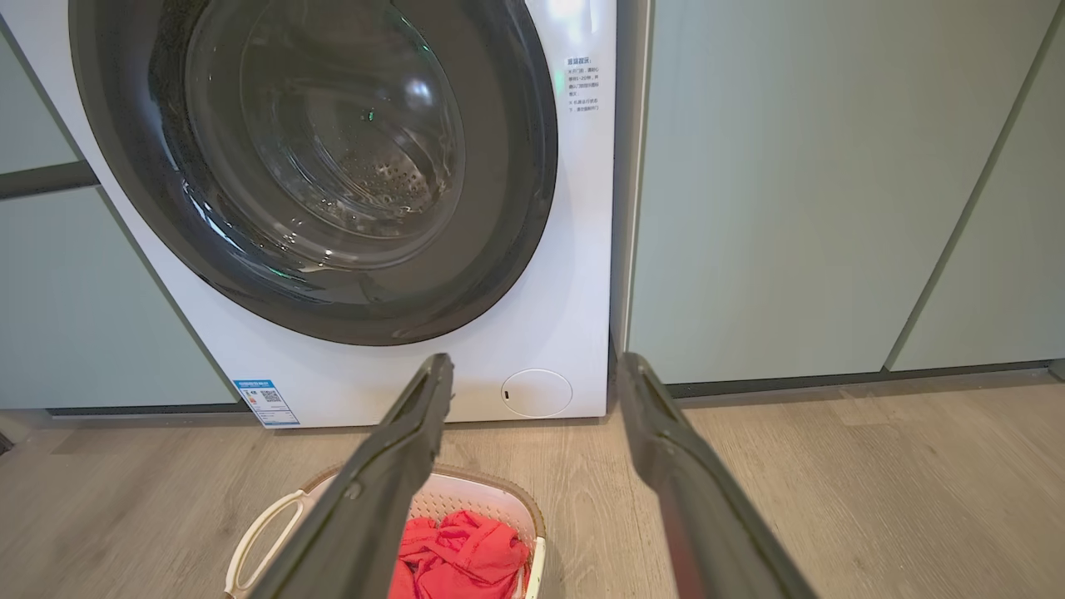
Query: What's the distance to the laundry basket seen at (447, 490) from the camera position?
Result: The camera sees the laundry basket seen at (447, 490) at a depth of 487 mm.
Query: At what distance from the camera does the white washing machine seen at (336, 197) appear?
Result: By my estimate, the white washing machine seen at (336, 197) is 492 mm from the camera.
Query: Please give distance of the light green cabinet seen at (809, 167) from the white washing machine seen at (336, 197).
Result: The distance separating the light green cabinet seen at (809, 167) and the white washing machine seen at (336, 197) is roughly 553 mm.
